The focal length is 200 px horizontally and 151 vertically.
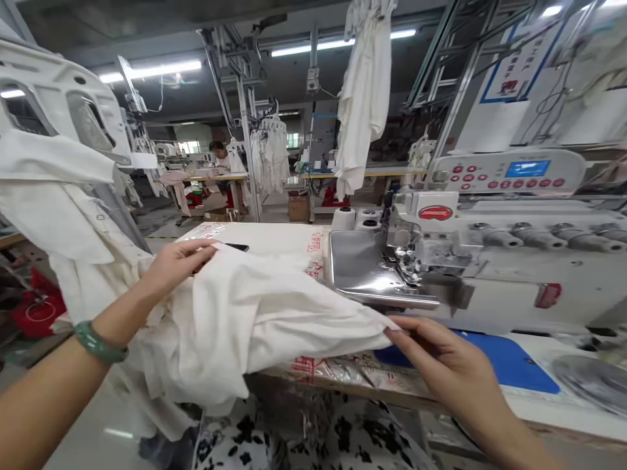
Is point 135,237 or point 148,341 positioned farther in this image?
point 135,237

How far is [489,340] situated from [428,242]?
0.228 metres

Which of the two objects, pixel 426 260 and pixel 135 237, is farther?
pixel 135 237

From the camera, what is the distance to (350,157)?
39.72 inches

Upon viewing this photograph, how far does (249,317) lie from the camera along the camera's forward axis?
216 millimetres

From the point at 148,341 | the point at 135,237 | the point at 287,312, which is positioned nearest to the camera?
the point at 287,312

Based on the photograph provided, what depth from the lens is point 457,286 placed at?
31.9 centimetres

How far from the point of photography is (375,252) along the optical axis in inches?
15.04

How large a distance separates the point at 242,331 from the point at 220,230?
52.2cm

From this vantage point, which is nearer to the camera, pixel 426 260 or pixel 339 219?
pixel 426 260

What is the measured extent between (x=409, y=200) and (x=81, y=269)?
433mm

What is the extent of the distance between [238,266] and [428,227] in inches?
8.41

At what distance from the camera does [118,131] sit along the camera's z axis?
196 mm

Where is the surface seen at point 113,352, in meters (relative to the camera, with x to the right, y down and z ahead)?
(-0.204, 0.164, 0.169)

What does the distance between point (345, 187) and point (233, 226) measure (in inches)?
30.87

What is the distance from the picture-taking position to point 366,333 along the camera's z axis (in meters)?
0.244

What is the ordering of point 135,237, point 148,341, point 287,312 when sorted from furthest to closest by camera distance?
point 135,237 > point 148,341 > point 287,312

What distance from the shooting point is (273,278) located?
216 millimetres

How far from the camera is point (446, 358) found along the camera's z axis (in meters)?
0.222

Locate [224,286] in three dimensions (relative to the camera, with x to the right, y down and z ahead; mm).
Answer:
(-90, 70, 192)

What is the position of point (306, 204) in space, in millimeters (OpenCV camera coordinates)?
(-118, -517, 2624)

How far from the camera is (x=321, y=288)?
0.254 metres

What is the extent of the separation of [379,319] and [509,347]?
8.24 inches
